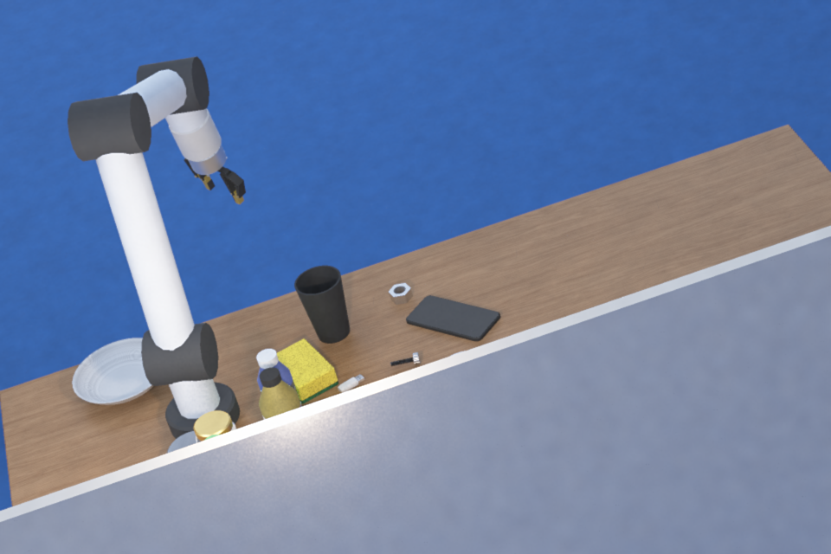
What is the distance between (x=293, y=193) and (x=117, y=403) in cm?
184.4

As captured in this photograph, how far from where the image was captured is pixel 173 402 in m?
2.85

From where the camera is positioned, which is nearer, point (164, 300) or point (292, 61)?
point (164, 300)

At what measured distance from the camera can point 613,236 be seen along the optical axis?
3.00 meters

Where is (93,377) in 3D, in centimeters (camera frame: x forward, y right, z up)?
(299.2, -52.3, -16.4)

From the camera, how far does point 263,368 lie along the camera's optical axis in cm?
272.8

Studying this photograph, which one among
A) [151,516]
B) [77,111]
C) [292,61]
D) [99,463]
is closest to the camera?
[151,516]

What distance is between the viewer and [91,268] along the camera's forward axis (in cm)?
463.0

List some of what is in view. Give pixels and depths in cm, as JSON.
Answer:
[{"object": "sponge", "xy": [308, 370], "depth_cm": 284.6}, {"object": "USB stick", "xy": [351, 383], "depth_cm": 283.7}]

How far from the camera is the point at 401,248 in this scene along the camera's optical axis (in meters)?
4.41

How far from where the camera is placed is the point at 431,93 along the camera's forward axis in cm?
494.0

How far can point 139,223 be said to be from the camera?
264.1 cm

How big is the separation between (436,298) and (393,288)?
78 mm

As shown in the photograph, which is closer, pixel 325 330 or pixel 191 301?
pixel 325 330

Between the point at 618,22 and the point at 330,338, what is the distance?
2336 mm

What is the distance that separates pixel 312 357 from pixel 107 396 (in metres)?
0.35

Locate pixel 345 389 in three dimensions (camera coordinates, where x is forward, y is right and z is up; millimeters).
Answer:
(2833, -107, -172)

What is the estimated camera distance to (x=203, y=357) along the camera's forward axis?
2.74 m
